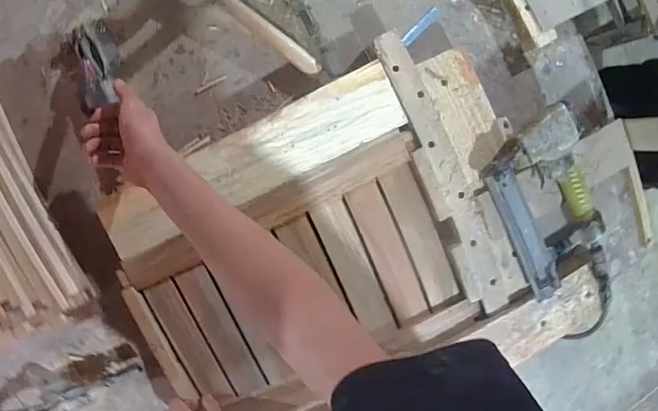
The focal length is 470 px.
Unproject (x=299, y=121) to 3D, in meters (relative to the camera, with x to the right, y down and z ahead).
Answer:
(-0.036, -0.108, 0.590)

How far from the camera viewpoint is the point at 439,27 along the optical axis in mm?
634

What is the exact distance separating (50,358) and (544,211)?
819mm

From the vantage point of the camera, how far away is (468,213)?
626 mm

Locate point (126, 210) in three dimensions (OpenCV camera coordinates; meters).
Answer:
(-0.268, 0.007, 0.580)

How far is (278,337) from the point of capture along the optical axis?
377mm

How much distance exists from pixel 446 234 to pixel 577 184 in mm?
208

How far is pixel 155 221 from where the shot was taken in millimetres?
586

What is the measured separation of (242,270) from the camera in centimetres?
38.8

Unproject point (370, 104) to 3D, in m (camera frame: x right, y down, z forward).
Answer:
(0.057, -0.130, 0.599)

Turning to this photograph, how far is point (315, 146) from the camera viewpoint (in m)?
0.597

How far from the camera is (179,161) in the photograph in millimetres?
438

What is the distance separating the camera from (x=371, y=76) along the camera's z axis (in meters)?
0.596

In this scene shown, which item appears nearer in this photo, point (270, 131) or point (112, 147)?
point (112, 147)

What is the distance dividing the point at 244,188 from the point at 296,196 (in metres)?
0.068

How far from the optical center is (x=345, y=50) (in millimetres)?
624

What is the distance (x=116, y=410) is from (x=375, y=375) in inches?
22.21

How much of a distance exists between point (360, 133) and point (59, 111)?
17.59 inches

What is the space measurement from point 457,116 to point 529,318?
31.4 cm
